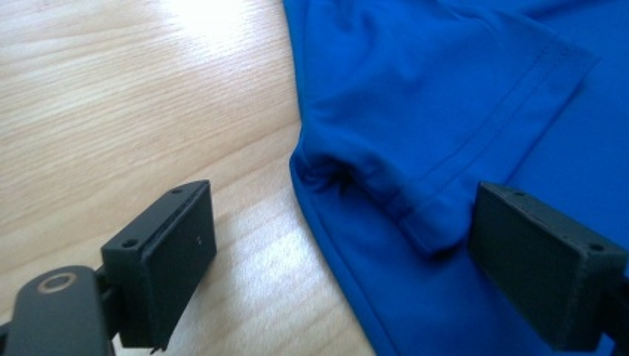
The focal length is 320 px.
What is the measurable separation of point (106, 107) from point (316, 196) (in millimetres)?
98

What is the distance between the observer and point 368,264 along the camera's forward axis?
0.087m

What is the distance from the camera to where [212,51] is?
0.146m

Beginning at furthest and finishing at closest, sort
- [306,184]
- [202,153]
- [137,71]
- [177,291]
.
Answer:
[137,71] → [202,153] → [306,184] → [177,291]

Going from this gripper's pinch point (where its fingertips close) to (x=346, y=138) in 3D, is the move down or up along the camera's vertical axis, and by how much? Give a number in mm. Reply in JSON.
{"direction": "up", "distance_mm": 20}

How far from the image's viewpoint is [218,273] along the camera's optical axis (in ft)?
0.321

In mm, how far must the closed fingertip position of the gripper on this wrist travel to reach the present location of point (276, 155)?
29

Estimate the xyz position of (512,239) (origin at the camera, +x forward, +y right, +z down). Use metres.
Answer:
(0.073, 0.045, 0.014)

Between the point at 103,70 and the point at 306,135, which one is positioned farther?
the point at 103,70

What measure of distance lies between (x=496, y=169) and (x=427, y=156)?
22 millimetres

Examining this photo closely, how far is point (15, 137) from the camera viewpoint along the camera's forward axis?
0.122 m

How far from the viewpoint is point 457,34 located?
0.456 ft

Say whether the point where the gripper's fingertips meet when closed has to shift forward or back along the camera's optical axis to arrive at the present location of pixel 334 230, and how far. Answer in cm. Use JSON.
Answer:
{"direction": "back", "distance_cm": 2.2}

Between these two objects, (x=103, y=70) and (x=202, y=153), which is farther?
(x=103, y=70)

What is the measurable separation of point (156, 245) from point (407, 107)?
0.302 feet

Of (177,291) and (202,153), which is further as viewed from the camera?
(202,153)

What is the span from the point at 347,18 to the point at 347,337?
13.5 centimetres

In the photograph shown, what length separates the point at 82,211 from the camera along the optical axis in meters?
0.108

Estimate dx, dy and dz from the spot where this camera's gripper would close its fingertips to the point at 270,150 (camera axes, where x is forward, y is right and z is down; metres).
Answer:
(0.006, -0.026, -0.018)

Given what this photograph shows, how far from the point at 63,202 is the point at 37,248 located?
16 mm

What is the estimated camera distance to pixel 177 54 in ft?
0.475

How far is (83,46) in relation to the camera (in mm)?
147

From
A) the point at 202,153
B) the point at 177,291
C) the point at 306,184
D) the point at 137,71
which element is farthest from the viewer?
the point at 137,71

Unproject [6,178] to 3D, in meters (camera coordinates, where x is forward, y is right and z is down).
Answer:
(0.114, -0.109, 0.000)

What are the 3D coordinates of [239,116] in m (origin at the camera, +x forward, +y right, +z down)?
(0.127, -0.030, -0.024)

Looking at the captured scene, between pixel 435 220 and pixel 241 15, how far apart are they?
13.5cm

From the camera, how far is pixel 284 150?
119 mm
